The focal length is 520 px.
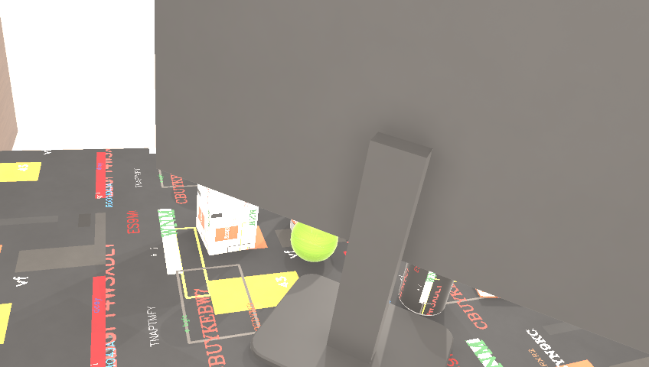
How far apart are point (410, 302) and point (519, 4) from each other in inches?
16.36

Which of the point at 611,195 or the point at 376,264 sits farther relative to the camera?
the point at 376,264

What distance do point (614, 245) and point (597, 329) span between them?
9.4 centimetres

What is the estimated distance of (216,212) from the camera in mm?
706

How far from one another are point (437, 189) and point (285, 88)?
0.18m

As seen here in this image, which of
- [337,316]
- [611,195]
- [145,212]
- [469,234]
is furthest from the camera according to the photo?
[145,212]

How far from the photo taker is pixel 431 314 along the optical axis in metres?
0.69

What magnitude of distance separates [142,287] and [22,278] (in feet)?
0.48

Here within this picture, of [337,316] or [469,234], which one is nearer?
[469,234]

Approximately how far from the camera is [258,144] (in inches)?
22.35

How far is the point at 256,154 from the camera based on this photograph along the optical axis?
574mm

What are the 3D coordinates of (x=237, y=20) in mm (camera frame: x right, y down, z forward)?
(-87, -164, 516)

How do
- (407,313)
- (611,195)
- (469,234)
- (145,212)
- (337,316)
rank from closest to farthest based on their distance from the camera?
1. (611,195)
2. (469,234)
3. (337,316)
4. (407,313)
5. (145,212)

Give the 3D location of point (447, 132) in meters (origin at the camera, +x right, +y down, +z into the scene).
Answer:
(0.114, -0.047, 0.477)

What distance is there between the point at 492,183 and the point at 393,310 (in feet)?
0.89

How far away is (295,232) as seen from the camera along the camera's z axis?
29.18 inches

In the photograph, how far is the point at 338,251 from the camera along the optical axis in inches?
31.31

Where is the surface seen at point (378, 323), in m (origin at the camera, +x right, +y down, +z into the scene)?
(0.059, 0.154, 0.567)

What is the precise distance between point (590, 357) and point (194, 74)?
611 mm

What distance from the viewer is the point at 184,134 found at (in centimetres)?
60.4

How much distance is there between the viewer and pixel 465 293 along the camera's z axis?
0.75 metres

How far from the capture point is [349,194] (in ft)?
1.79

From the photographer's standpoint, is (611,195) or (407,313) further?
(407,313)
